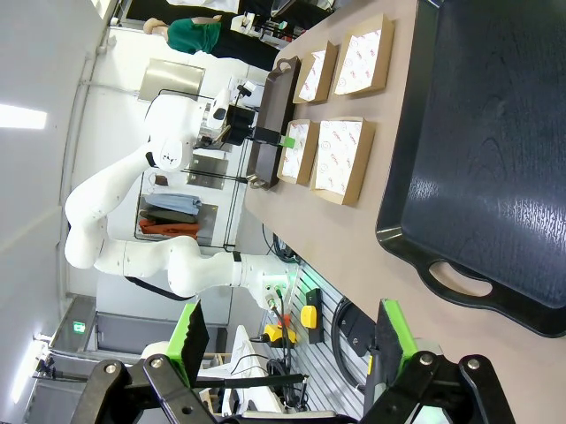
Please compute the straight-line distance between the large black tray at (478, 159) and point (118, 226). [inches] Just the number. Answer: 170.1
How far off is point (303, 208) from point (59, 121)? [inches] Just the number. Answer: 139.9
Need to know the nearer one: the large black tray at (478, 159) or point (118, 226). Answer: large black tray at (478, 159)
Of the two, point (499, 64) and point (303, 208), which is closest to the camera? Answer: point (499, 64)
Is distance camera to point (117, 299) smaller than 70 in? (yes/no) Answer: No
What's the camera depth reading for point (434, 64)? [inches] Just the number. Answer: 14.2
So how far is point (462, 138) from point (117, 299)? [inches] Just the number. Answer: 182.8
